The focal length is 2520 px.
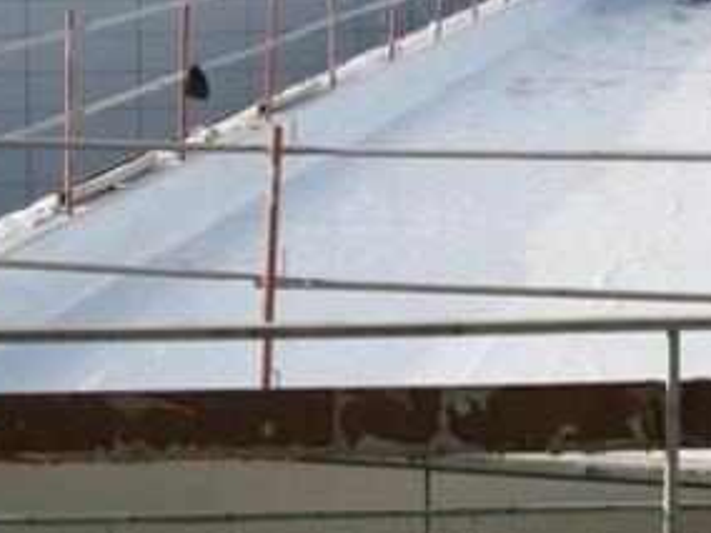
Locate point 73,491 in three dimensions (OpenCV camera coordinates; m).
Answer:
(-1.09, 0.88, 9.79)

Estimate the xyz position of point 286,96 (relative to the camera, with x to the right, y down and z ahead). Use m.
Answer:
(-0.51, -1.27, 18.74)

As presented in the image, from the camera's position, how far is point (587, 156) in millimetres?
10314

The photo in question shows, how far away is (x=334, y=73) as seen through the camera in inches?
769

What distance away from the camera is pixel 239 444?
728cm

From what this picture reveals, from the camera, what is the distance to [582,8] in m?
26.2

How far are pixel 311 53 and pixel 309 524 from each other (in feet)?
69.1

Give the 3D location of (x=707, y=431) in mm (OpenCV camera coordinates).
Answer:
(1035, 486, 7481)

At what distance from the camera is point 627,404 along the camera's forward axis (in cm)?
744

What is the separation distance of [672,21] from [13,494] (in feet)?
53.4

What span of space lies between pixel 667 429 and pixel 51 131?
22.4 m

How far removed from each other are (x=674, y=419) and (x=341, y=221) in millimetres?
7368

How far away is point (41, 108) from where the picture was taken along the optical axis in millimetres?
29726

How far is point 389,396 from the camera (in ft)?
24.0

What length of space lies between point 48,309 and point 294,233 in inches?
82.6

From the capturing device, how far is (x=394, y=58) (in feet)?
66.8

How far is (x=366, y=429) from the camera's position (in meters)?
7.32
